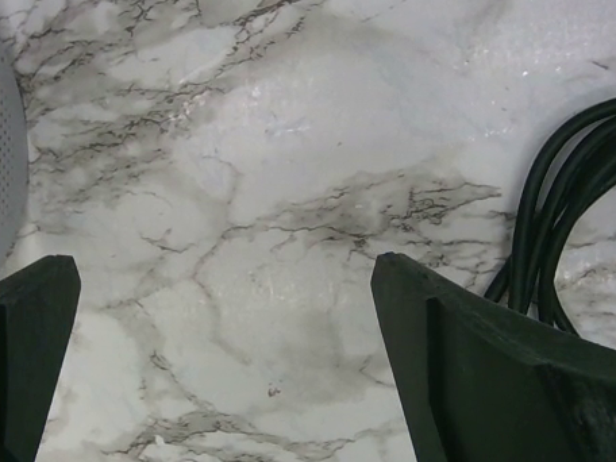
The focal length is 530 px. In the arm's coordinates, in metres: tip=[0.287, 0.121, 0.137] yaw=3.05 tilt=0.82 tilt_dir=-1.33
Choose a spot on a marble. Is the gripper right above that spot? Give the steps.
Marble: at (291, 76)
Spot straight below the gripper: (318, 210)
Error right in the image: about -0.012 m
Error up in the image: about 0.067 m
Image right, in the arm's axes = (cos(yaw), sin(yaw)) = (cos(3.05), sin(3.05)) = (-0.996, 0.091)
Image up, in the arm's axes = (-sin(yaw), cos(yaw)) = (-0.091, -0.996)
Move = error right * image right + error up * image up = -0.012 * (-0.996, 0.091) + 0.067 * (-0.091, -0.996) = (0.006, -0.068) m
Target = tip + move = (0.287, 0.121) + (0.006, -0.068) = (0.293, 0.053) m
Distance to move = sqrt(0.006^2 + (-0.068)^2) = 0.068 m
Lined up (within 0.02 m)? 0.068 >= 0.02, so no
